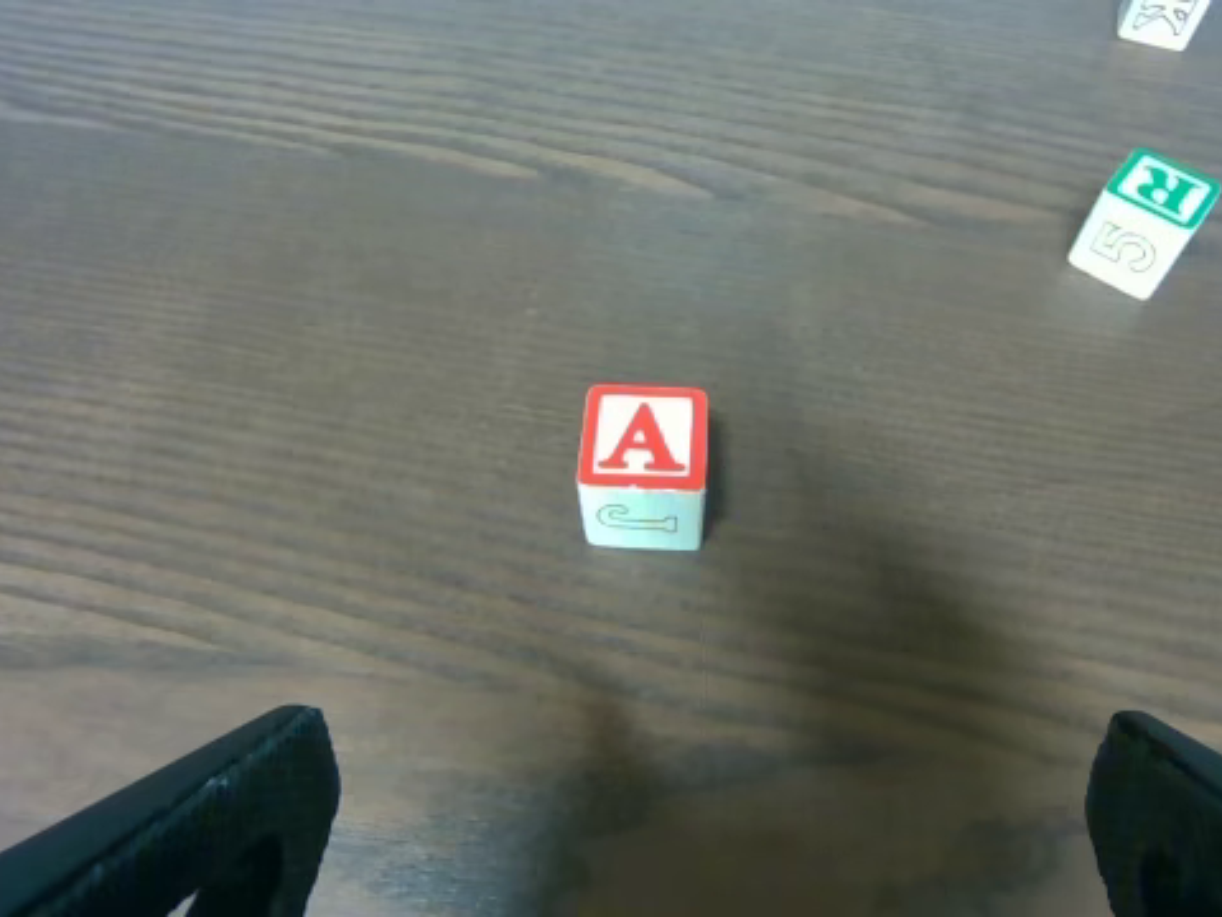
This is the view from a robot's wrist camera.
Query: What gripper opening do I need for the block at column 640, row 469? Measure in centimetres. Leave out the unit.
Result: 3.0
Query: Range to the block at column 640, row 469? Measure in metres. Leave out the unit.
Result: 0.193
